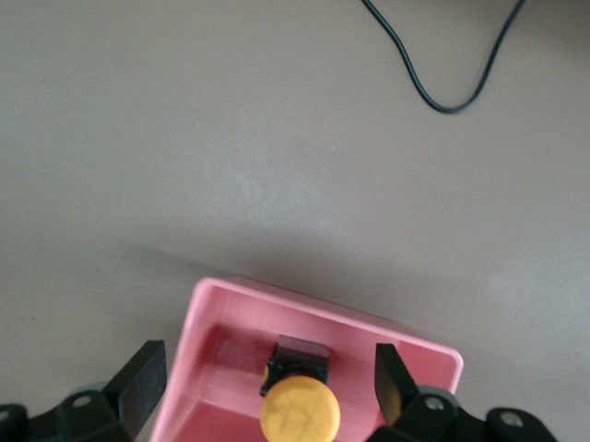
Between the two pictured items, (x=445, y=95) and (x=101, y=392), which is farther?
(x=445, y=95)

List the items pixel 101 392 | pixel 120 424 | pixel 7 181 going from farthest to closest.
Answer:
1. pixel 7 181
2. pixel 101 392
3. pixel 120 424

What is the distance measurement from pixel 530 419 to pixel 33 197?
300mm

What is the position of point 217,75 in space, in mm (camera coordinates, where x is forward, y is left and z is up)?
(252, 57, 104)

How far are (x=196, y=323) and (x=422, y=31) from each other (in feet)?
0.814

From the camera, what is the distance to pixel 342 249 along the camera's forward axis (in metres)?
0.254

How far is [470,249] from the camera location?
256 millimetres

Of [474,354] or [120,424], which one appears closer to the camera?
[120,424]

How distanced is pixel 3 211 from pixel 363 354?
0.273 metres

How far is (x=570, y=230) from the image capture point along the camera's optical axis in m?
0.258

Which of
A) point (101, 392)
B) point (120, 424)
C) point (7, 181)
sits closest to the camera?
point (120, 424)

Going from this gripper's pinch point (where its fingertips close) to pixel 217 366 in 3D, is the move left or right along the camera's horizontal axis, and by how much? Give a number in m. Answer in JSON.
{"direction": "left", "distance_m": 0.046}

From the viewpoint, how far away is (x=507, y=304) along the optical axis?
25.7cm

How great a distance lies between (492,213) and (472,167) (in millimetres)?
37

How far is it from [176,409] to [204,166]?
0.505 feet

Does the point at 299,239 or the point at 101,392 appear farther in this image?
the point at 299,239

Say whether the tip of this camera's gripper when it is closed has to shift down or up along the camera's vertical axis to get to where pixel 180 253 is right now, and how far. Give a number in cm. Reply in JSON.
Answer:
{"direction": "up", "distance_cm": 3.8}

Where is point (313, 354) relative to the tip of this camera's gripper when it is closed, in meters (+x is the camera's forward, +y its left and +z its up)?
(0.056, -0.021, -0.022)

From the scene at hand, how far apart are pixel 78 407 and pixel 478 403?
26.1 centimetres

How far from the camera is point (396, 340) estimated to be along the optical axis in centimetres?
24.9

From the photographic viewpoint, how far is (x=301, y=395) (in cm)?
17.3

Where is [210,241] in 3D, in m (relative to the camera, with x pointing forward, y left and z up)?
(0.252, 0.061, -0.014)

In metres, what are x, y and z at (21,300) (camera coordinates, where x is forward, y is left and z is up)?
(0.248, 0.194, -0.055)

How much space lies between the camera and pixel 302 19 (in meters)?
0.253

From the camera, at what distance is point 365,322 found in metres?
0.200

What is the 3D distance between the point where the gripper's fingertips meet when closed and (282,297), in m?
0.036

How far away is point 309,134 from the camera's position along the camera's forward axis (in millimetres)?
253
